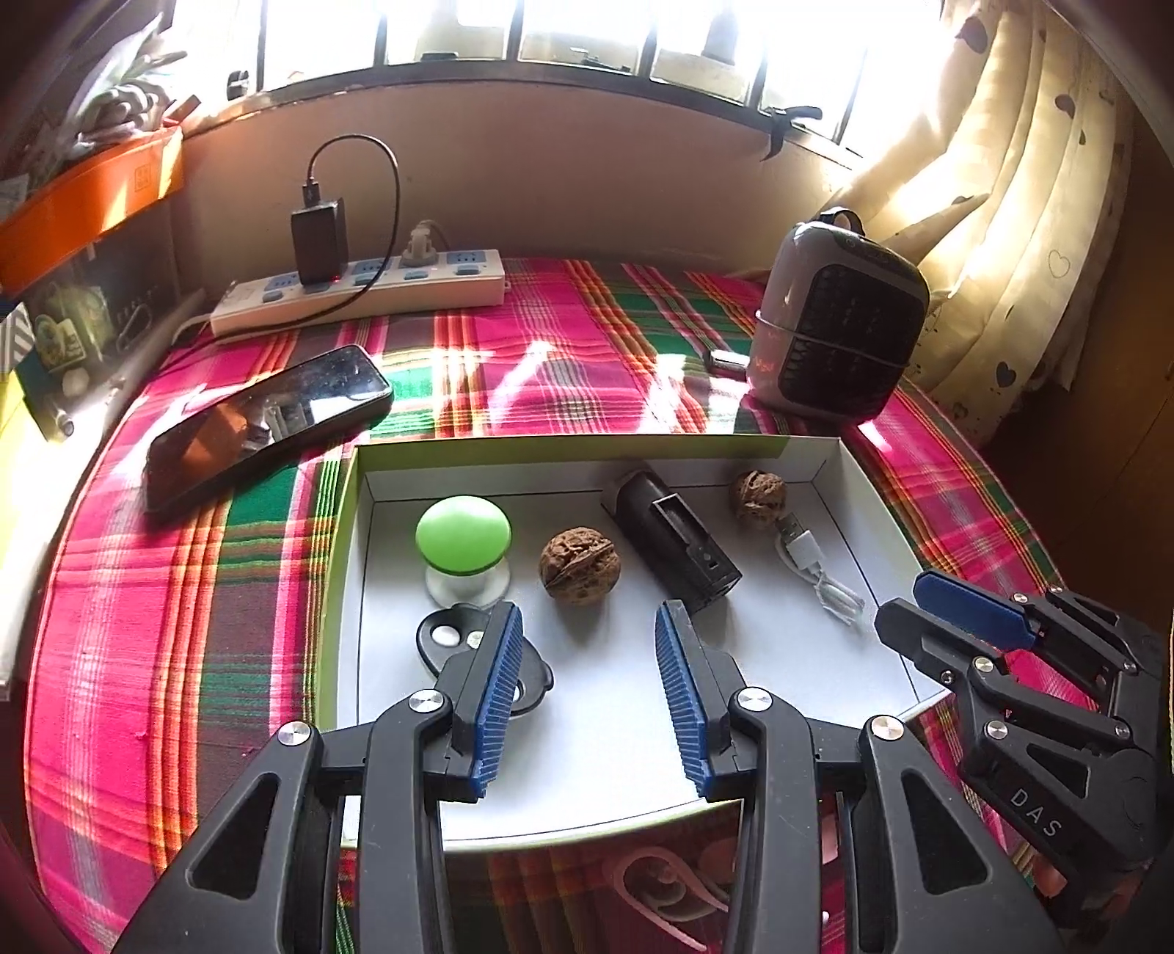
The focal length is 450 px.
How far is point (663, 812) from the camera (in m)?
0.122
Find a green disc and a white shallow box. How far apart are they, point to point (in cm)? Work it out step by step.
Green disc: at (462, 534), depth ≈ 15.1 cm
White shallow box: at (588, 763), depth ≈ 13.5 cm
Offset in the image plane ≈ 8.8 cm
Depth offset = 15.1 - 13.5 = 1.6 cm
Total distance = sqrt(offset in the image plane^2 + depth offset^2) = sqrt(8.8^2 + 1.6^2) = 8.9 cm
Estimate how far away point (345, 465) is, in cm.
20.4
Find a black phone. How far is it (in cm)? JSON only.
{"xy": [323, 398], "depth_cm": 21.9}
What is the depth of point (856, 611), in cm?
18.1
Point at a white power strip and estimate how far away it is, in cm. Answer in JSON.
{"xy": [467, 279], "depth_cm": 31.1}
